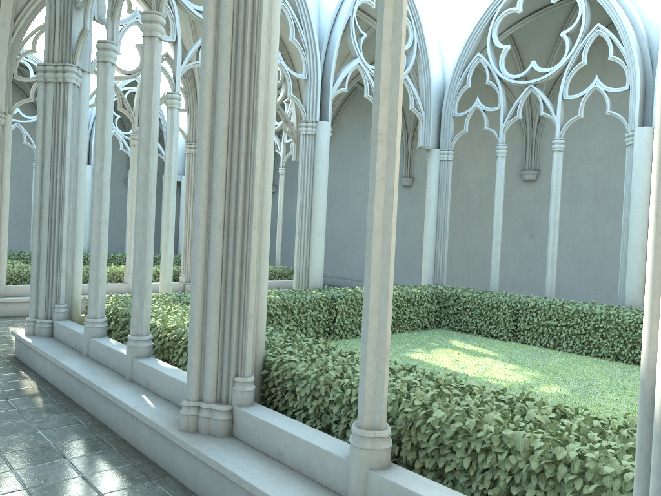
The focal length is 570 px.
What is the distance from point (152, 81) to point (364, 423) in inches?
163

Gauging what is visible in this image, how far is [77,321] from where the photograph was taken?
26.8ft

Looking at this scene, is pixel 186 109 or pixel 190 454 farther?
pixel 186 109

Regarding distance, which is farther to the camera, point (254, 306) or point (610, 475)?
point (254, 306)

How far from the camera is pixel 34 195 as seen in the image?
7.84 m

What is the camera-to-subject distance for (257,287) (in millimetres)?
4469

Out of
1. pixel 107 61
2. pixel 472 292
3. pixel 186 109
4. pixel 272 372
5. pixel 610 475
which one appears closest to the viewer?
pixel 610 475

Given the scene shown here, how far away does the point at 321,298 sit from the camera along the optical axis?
9.94 meters

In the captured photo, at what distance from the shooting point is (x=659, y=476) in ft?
6.78

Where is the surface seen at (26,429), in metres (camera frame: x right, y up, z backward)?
(-2.79, -1.67, -5.25)

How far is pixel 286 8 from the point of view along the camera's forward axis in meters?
10.4

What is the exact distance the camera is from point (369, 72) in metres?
11.8

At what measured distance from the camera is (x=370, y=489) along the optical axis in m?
3.24

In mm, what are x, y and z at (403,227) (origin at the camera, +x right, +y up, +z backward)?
(2527, 708, -19922)

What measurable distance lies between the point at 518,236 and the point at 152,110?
13.1m

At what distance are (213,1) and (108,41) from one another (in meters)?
2.93

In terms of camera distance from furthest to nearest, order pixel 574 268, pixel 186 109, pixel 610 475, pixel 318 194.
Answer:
pixel 574 268, pixel 186 109, pixel 318 194, pixel 610 475

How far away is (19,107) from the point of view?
23.1 meters

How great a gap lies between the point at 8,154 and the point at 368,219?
35.5ft

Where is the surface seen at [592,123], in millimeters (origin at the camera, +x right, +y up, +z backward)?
(6897, 3283, -15047)

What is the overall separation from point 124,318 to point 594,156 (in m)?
12.8

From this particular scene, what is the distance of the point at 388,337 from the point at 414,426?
27.4 inches

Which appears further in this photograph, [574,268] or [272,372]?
[574,268]
